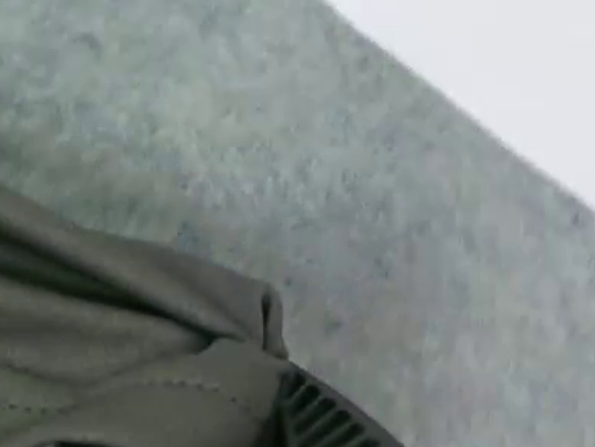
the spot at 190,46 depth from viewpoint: 12.7 inches
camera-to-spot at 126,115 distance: 11.9 inches
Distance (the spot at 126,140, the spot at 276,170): 2.8 inches
